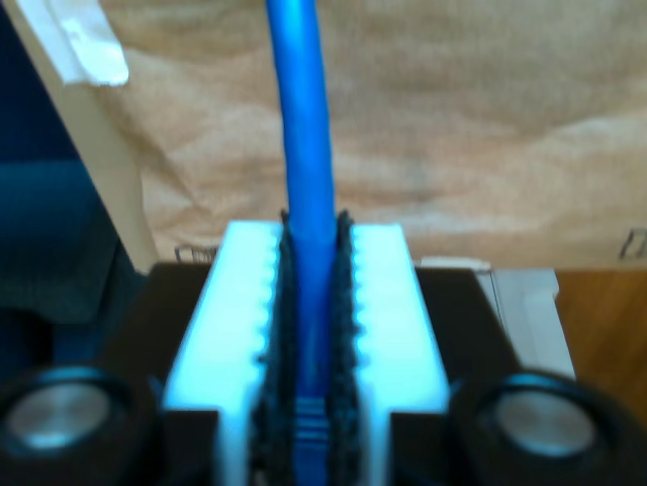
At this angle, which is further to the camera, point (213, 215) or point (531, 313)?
point (531, 313)

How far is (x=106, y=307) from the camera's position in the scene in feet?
3.674

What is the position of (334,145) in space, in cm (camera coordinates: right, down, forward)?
(0.2, -6.7, 43.5)

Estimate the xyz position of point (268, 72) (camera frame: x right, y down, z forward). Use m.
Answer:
(-0.040, -0.107, 0.393)

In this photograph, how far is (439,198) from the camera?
18.58 inches

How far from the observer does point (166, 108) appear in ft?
1.337

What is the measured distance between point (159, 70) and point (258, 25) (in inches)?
2.77

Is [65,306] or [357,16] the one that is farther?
[65,306]

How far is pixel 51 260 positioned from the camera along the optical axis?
1002 millimetres

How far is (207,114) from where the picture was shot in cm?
41.6

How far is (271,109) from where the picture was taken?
41.5 cm

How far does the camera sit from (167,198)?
46.9 cm

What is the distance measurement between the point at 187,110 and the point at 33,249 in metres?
0.717

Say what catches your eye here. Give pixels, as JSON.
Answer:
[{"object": "cable", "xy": [303, 152]}]

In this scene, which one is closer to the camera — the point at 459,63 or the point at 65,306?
the point at 459,63

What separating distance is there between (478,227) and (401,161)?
0.325 ft

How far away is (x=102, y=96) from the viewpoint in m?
0.394

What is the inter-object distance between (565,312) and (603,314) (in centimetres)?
12.5
